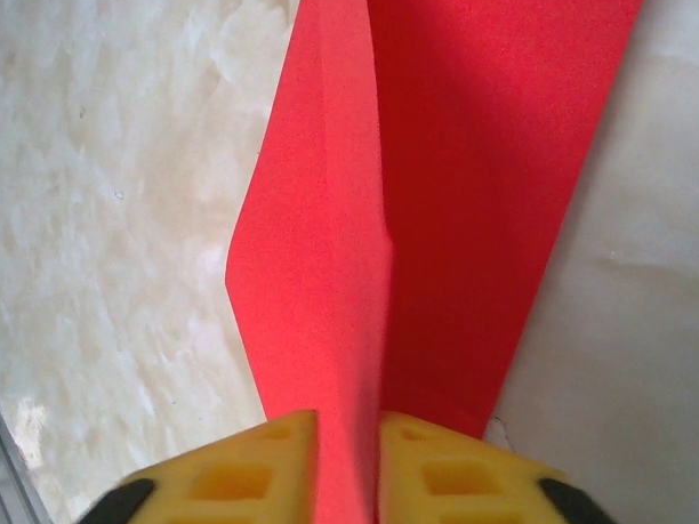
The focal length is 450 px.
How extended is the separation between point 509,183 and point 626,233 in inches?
0.97

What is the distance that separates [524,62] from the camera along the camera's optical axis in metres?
0.095

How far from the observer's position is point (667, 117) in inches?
3.32

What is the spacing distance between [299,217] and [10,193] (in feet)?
0.779

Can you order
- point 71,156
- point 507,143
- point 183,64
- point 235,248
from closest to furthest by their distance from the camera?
point 507,143 → point 235,248 → point 183,64 → point 71,156

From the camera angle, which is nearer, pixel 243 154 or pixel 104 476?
pixel 243 154

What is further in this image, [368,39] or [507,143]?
[368,39]

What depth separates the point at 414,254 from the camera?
0.357ft

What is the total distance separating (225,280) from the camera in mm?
154

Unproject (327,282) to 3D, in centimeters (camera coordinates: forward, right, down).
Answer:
(12.9, -0.6, 0.6)

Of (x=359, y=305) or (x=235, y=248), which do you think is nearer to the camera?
(x=359, y=305)

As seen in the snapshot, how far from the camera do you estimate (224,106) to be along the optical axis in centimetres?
15.7

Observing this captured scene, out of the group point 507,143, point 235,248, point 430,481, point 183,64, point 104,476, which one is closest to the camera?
point 430,481

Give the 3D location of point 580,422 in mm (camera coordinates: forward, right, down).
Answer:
(92, 48, 33)

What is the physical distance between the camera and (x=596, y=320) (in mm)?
91

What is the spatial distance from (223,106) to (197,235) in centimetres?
4.7

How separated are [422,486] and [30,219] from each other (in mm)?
277

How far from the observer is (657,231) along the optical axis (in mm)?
85

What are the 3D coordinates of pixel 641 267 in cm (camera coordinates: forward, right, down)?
(8.6, 5.6, 0.1)

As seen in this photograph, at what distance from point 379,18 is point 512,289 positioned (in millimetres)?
77

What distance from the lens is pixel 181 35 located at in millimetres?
173

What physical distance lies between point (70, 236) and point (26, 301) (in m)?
0.065

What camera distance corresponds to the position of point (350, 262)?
0.122 meters
